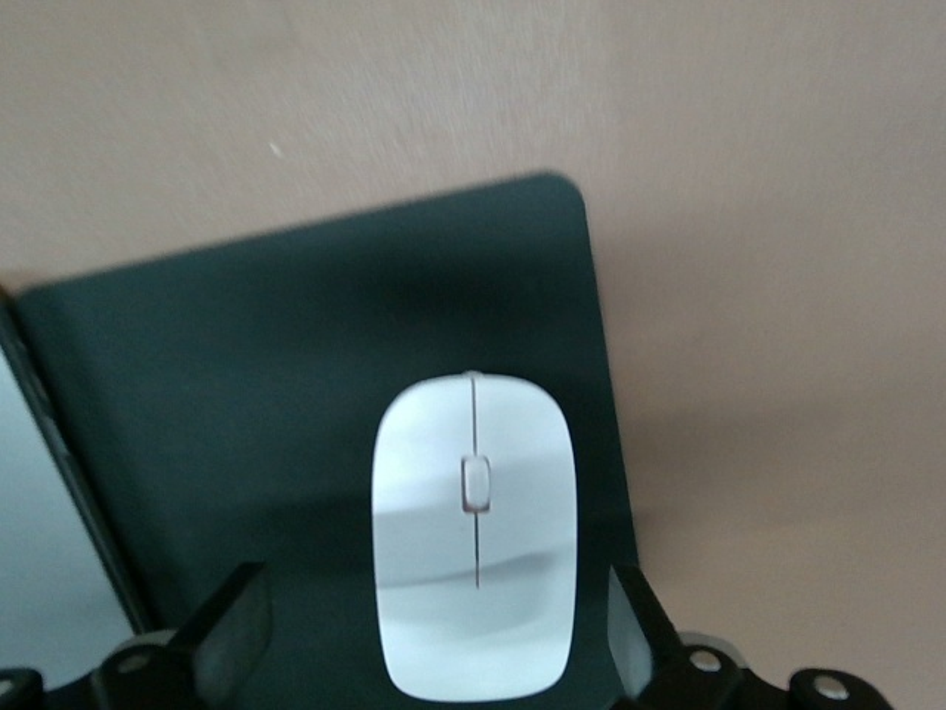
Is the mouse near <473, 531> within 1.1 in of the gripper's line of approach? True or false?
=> True.
